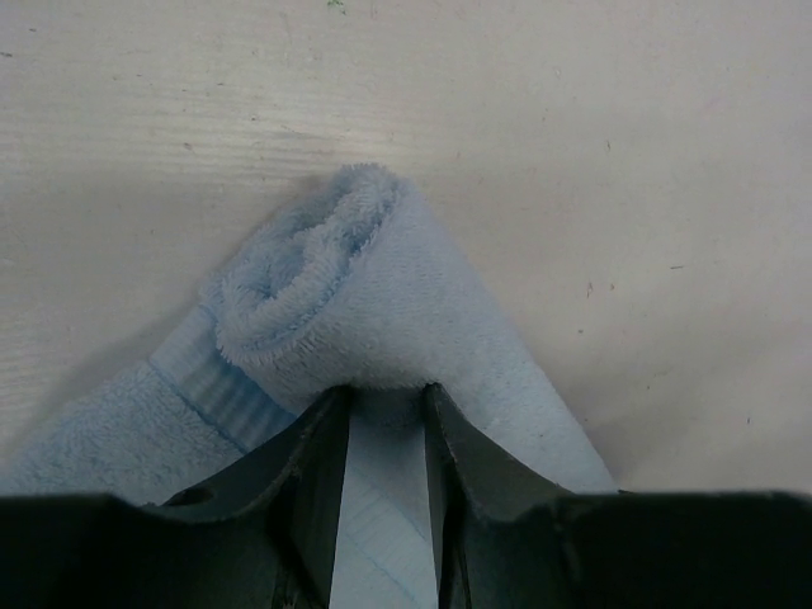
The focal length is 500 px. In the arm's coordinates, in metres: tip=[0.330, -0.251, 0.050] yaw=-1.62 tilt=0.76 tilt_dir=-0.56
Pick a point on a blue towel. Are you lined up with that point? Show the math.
Blue towel: at (353, 291)
Going straight down, the gripper lands at: (386, 390)
Offset right in the image ≈ -0.013 m
Offset up in the image ≈ 0.031 m
Image right, in the arm's axes = (cos(yaw), sin(yaw)) = (cos(-1.62), sin(-1.62)) = (-0.049, -0.999)
Image up, in the arm's axes = (-sin(yaw), cos(yaw)) = (0.999, -0.049)
Move = offset right × image right + offset up × image up = -0.013 × (-0.049, -0.999) + 0.031 × (0.999, -0.049) = (0.032, 0.011) m
Goal = tip + move = (0.330, -0.251) + (0.032, 0.011) = (0.362, -0.240) m
Distance to move = √(0.032² + 0.011²) = 0.034 m
Lined up (within 0.02 m)? 0.034 ≥ 0.02, so no
